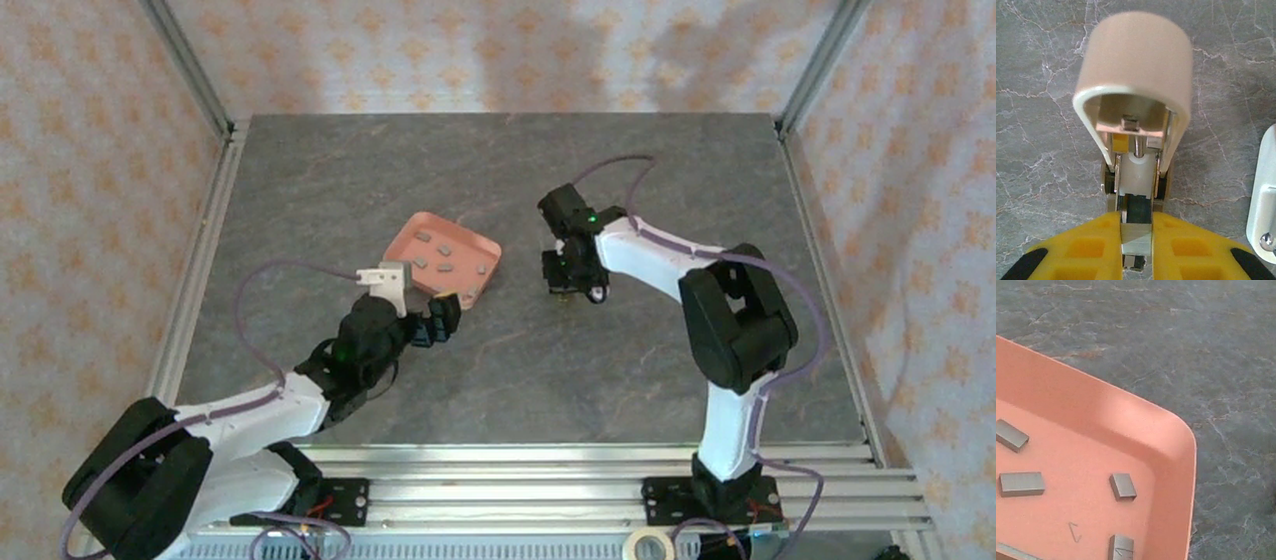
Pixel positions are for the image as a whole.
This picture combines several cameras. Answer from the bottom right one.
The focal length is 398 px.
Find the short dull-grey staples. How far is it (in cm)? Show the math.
Location: (1022, 485)
Opposite edges: (1001, 485), (1044, 482)
Size in the image = √((1044 − 1001)² + (485 − 482)²) = 43 px
Real size ≈ 2.5 cm
Distance from the camera = focal length × real size / size in the image = 398 × 2.5 / 43 = 23.1 cm
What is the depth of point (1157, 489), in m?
0.261
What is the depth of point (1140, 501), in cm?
25.5
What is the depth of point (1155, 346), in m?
0.381
